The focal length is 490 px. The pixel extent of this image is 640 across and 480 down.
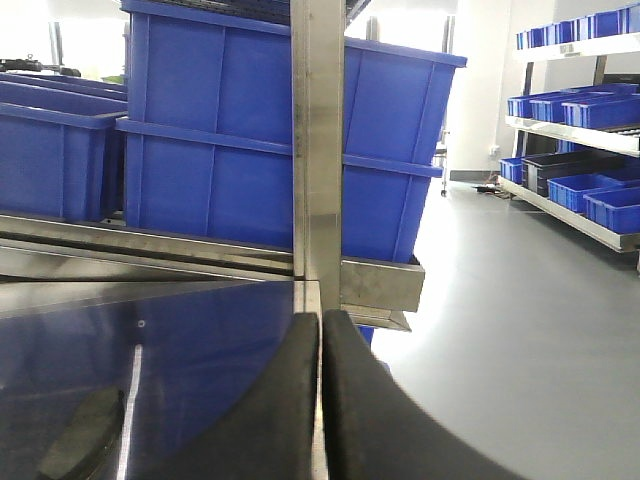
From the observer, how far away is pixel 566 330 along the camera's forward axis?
6.748ft

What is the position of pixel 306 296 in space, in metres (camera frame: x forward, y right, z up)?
(0.626, -0.021, -0.091)

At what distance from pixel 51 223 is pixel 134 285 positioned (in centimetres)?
15.2

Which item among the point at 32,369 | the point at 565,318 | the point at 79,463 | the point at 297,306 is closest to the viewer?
the point at 79,463

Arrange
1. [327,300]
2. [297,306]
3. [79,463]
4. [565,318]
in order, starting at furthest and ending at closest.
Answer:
[565,318]
[327,300]
[297,306]
[79,463]

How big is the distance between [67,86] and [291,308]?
0.753 m

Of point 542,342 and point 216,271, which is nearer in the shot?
point 216,271

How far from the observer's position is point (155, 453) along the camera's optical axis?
35.5 cm

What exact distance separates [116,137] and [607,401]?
5.519ft

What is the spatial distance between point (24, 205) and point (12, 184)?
0.107 ft

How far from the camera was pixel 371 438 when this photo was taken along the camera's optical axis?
0.068 metres

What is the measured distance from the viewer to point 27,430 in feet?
1.241

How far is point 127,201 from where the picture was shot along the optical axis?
2.363 feet

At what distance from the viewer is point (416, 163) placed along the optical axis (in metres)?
0.731

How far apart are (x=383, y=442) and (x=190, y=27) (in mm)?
680

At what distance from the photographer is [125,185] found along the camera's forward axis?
715 mm

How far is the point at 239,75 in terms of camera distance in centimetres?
67.7

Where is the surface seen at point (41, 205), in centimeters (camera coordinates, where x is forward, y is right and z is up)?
(69.5, -39.4, 2.8)

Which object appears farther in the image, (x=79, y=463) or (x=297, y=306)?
(x=297, y=306)

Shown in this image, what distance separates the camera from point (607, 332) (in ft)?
6.716

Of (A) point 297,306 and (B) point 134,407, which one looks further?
(A) point 297,306

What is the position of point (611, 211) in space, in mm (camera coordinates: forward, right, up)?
(2641, 1522, 73)

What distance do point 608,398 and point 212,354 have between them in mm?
1632
